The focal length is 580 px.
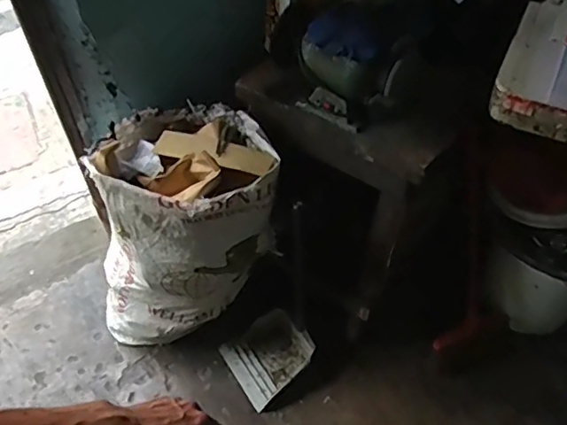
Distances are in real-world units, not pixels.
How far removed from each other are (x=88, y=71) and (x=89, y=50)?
6.3cm

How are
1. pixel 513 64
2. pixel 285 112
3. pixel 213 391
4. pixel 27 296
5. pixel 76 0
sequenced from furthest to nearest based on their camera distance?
pixel 27 296, pixel 213 391, pixel 285 112, pixel 76 0, pixel 513 64

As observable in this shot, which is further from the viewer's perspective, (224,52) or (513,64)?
(224,52)

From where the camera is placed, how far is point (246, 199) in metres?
1.249

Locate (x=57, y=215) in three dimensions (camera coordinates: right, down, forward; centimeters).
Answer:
(-104.7, 1.4, 266.2)

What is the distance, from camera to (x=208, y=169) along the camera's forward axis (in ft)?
4.029

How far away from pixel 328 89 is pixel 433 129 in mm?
241

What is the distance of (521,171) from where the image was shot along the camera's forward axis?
1.361 metres

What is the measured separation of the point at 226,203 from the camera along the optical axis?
122.7 centimetres

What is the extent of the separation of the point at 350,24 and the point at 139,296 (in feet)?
2.837

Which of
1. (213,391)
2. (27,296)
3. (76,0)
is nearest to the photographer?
(76,0)

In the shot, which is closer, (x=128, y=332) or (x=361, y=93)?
(x=361, y=93)

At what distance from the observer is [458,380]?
1.553 m

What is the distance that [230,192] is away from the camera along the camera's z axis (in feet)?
4.006

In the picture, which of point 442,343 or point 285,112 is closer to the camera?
point 285,112

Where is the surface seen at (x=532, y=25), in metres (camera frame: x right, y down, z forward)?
(0.490, -0.370, 1.136)

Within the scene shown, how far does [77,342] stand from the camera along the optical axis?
68.93 inches

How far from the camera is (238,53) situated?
1.490 metres

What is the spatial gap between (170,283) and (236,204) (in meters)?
0.296

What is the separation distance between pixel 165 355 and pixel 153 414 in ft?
3.784

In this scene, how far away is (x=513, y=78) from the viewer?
3.294 feet

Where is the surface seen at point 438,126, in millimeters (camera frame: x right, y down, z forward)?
(309, -173, 1151)

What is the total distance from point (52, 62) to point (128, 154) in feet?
0.884
